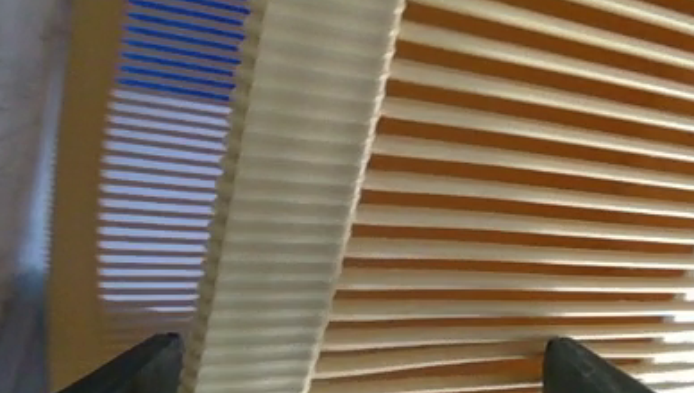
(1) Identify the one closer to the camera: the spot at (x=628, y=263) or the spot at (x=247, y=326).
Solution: The spot at (x=247, y=326)
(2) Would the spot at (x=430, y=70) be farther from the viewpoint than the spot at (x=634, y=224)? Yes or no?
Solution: No
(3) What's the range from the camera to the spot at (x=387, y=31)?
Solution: 10cm
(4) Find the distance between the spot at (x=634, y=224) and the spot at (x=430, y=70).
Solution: 6cm
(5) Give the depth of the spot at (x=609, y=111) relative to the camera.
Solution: 13cm
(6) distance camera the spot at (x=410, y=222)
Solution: 12cm
